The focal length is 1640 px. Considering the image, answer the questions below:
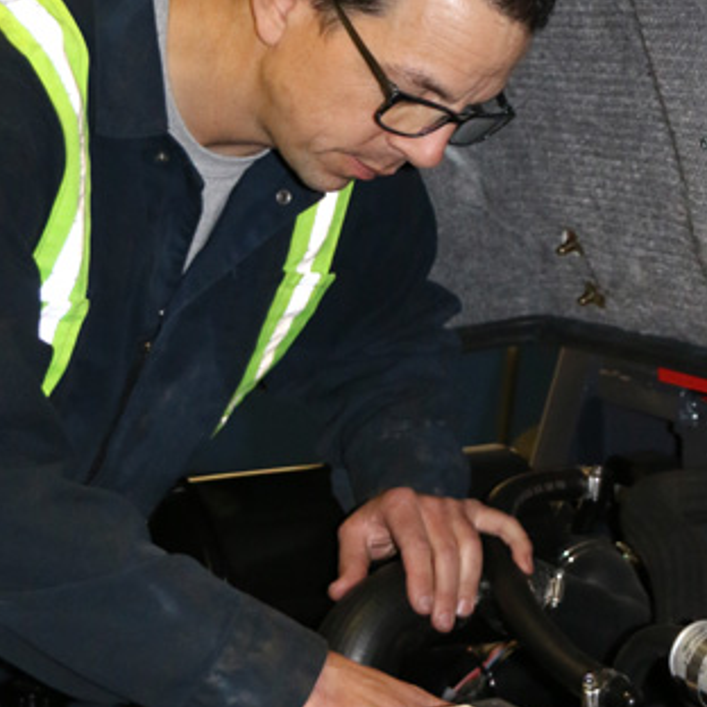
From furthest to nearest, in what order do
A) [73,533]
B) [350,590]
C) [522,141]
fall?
[522,141] > [350,590] > [73,533]

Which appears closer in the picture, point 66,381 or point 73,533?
point 73,533

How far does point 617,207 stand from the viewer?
162 centimetres

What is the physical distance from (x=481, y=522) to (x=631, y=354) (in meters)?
0.34

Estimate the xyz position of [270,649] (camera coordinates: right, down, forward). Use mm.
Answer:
(-58, 207, 1159)

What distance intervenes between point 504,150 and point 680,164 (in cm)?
28

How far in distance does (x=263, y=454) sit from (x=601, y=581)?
54 centimetres

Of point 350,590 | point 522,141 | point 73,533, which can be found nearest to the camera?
point 73,533

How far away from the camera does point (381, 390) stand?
68.8 inches

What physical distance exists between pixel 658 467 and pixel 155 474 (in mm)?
498

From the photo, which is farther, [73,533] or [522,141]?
[522,141]

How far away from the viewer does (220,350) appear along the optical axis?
1631 millimetres

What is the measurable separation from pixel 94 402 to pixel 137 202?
188mm

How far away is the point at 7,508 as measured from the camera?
117 cm

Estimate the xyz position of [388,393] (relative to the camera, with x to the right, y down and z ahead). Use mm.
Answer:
(37, 42, 1741)

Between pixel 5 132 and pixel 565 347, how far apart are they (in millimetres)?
736

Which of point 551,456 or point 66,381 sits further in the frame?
point 551,456

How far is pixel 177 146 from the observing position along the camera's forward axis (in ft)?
4.95

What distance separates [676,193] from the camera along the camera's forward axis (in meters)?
1.52

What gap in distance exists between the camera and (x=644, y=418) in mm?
1735

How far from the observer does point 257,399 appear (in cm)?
187

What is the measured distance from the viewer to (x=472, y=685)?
1.39 meters

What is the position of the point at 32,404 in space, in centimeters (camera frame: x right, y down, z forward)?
(-24, 4, 123)
